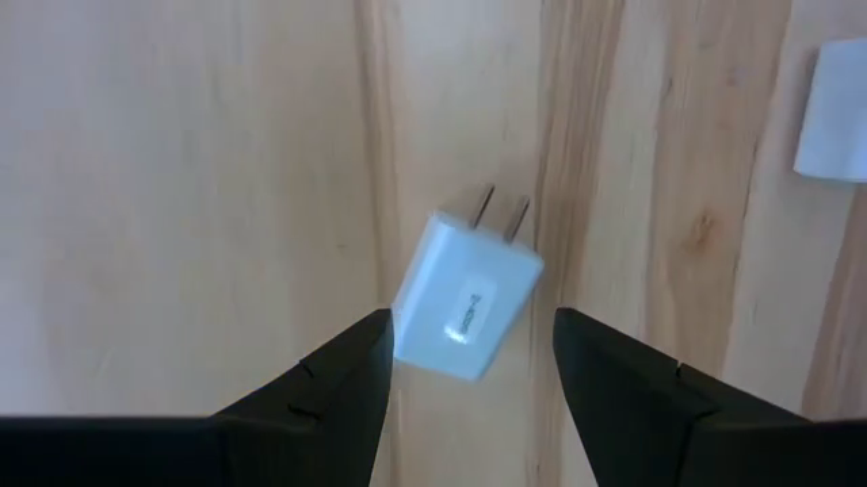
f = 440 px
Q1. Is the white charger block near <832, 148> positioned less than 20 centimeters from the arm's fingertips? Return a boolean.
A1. True

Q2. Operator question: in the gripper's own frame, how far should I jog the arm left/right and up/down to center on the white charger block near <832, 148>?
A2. 12.0 centimeters to the right and 3.7 centimeters up

